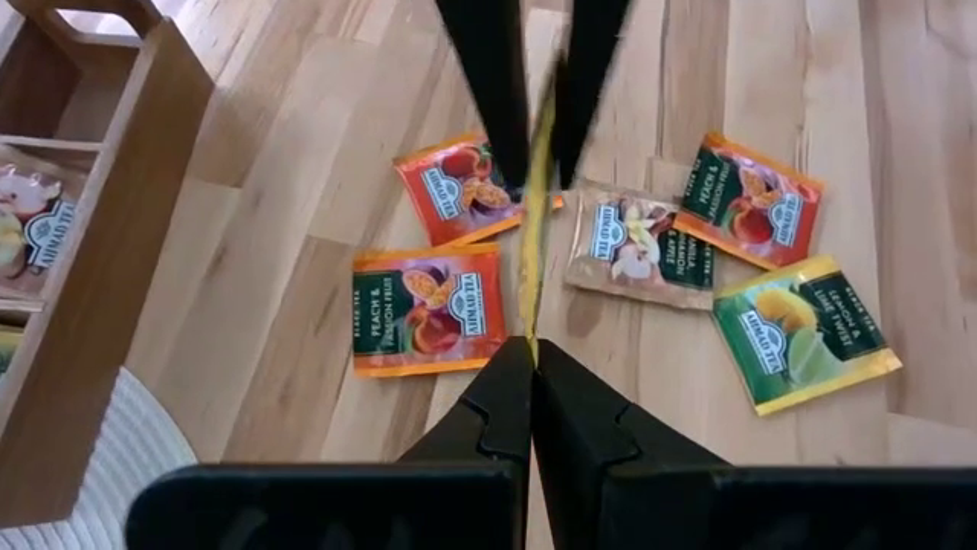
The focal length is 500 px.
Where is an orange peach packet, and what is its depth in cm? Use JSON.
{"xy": [429, 321], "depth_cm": 24.6}
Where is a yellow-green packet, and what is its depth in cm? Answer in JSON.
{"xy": [805, 342], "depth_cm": 24.5}
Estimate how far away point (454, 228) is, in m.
0.267
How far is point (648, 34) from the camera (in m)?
0.323
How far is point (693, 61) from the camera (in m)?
0.316
